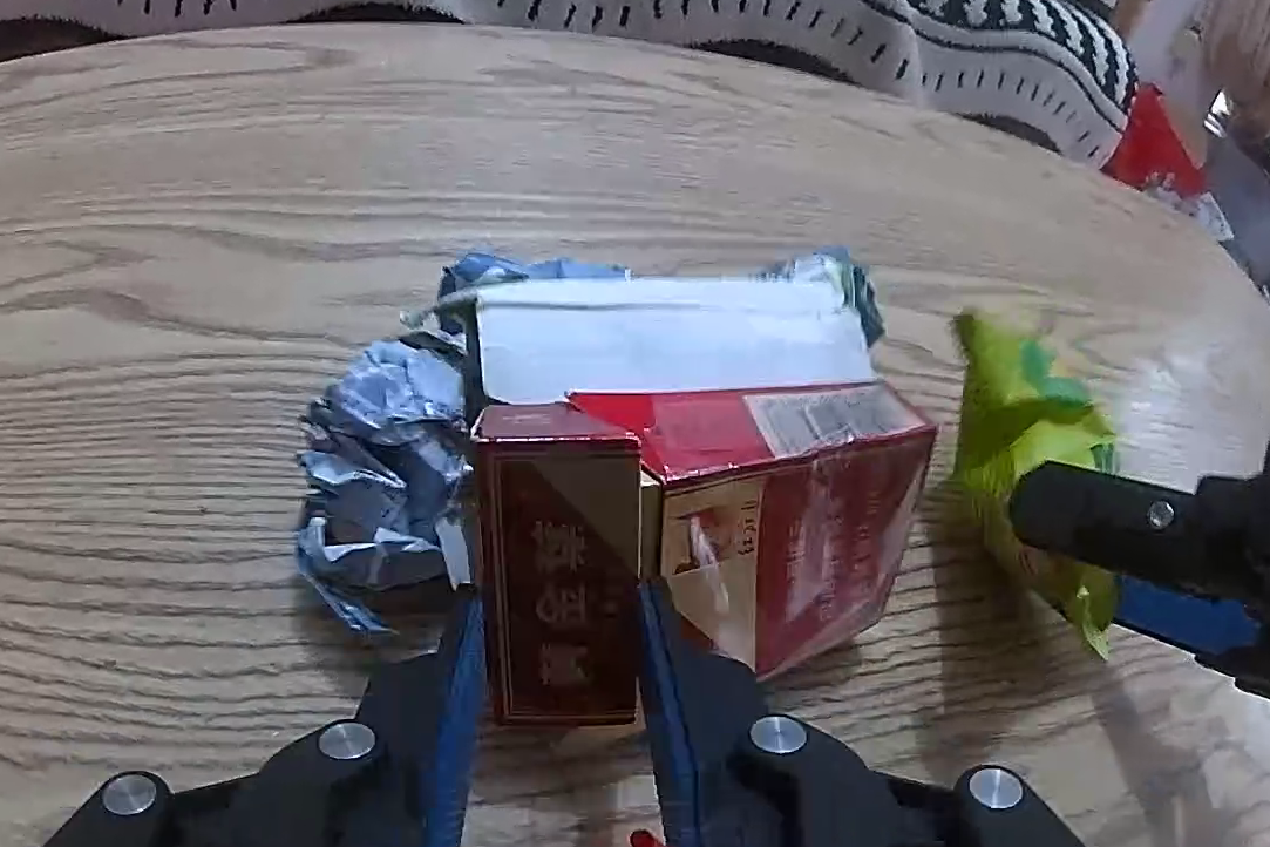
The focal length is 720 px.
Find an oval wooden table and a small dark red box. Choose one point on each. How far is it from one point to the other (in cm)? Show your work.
Oval wooden table: at (24, 368), depth ≈ 17.3 cm
Small dark red box: at (559, 574), depth ≈ 11.7 cm
Offset across the image ≈ 16.4 cm
Depth offset = 17.3 − 11.7 = 5.6 cm
Straight-line distance = √(offset across the image² + depth offset²) = √(16.4² + 5.6²) = 17.3 cm
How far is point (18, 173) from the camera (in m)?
0.23
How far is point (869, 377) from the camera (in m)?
0.15
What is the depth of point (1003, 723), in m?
0.15
